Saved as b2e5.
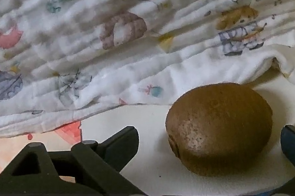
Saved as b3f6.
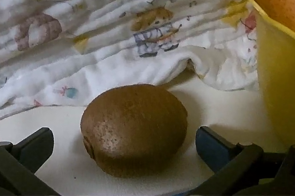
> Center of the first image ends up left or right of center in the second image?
left
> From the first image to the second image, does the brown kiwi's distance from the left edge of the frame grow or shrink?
shrink
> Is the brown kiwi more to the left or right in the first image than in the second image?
right
